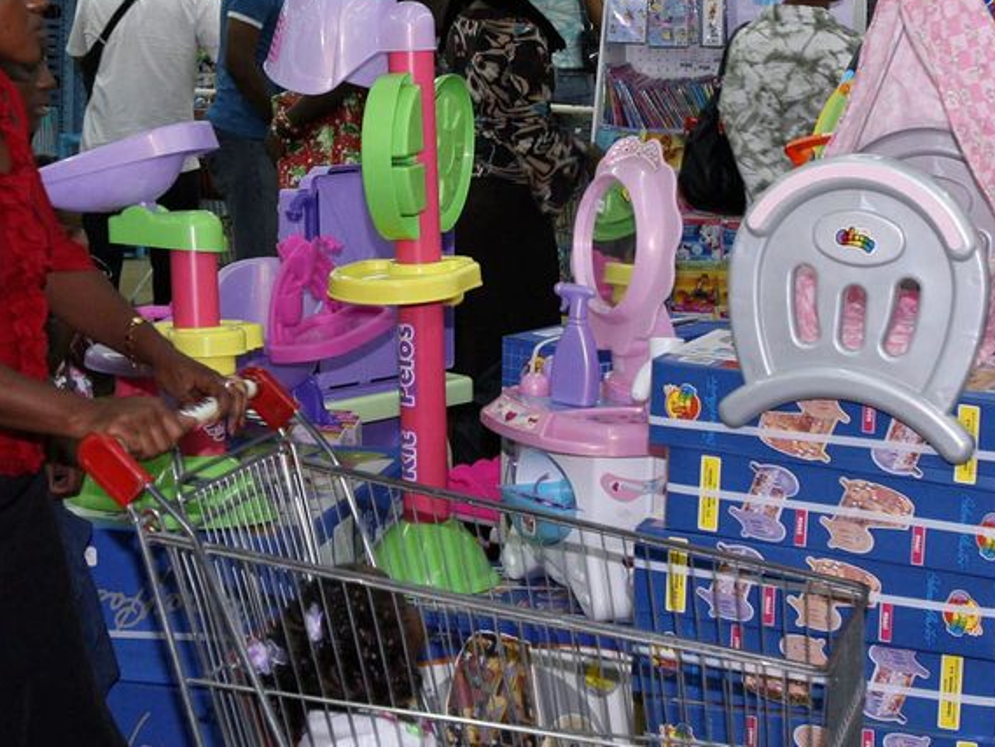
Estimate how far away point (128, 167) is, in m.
3.307
